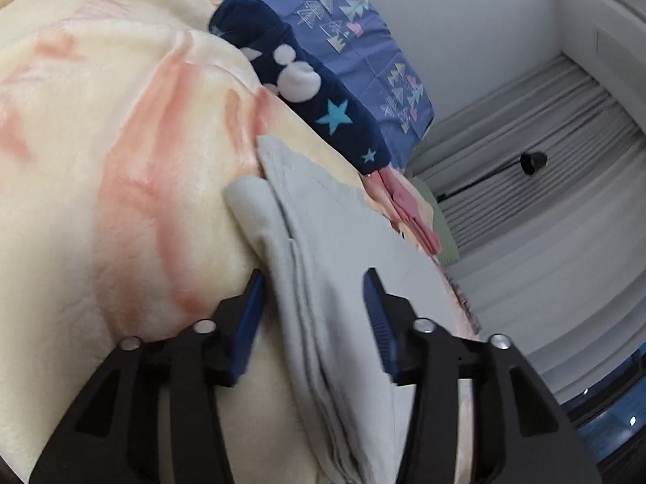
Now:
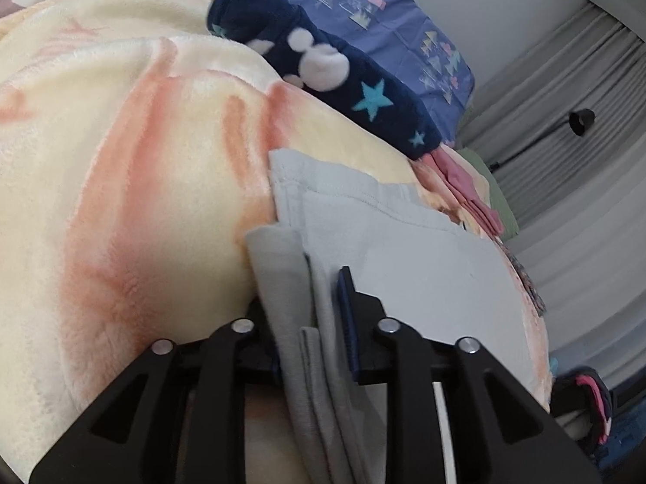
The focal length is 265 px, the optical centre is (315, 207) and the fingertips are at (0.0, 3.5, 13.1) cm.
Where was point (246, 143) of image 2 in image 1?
[240, 126]
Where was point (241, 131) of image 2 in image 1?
[237, 117]
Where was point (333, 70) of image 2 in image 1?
[306, 85]
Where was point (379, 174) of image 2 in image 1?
[333, 174]
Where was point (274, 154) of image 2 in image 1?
[261, 137]
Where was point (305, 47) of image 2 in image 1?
[287, 62]
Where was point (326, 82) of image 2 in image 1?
[298, 94]
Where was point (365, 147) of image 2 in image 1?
[323, 153]
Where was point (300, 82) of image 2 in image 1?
[276, 91]
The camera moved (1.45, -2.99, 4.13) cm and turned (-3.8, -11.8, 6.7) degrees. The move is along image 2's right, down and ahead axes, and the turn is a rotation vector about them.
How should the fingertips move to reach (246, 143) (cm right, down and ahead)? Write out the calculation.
In image 1: (240, 126)
Lens distortion: too large to triangulate
Depth by eye: about 13.9 cm
Right of the camera: about -3.8 cm
Down from the camera: about -3.5 cm
Offset = (right, down, depth) - fingertips = (-3.8, -3.5, 13.9) - (0.0, 3.5, 13.1) = (-3.8, -7.0, 0.8) cm
Would closing now pinch that exact spot? no
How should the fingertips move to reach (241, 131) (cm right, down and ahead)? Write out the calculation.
In image 1: (237, 117)
Lens distortion: too large to triangulate
Depth by eye: about 14.2 cm
Right of the camera: about -4.2 cm
Down from the camera: about -4.3 cm
Offset = (right, down, depth) - fingertips = (-4.2, -4.3, 14.2) - (0.0, 3.5, 13.1) = (-4.2, -7.8, 1.1) cm
Would closing now pinch that exact spot? no
